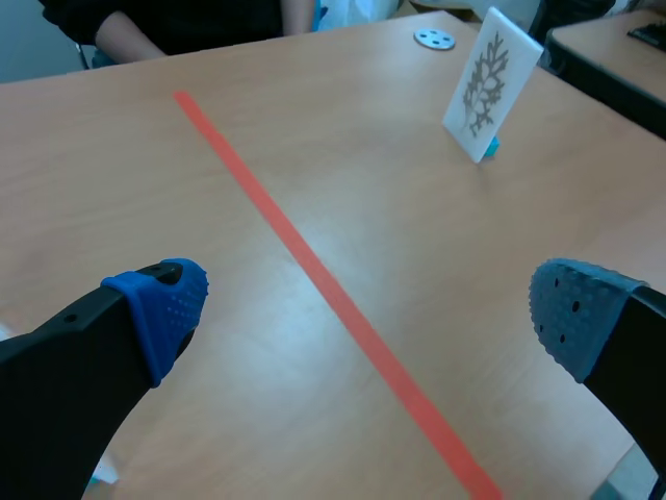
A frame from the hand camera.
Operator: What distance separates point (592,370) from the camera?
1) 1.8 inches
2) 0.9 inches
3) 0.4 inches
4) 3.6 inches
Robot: 4
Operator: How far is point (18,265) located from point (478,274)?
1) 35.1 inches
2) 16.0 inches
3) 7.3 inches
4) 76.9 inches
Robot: 2
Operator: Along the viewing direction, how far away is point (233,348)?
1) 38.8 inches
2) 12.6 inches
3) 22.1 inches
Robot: 2
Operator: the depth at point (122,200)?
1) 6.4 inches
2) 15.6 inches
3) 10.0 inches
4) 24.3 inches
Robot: 2
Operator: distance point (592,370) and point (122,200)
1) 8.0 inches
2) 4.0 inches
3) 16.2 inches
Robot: 3
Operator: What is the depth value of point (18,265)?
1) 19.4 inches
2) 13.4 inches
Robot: 2
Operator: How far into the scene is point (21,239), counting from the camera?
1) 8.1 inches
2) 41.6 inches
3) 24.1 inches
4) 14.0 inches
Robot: 4
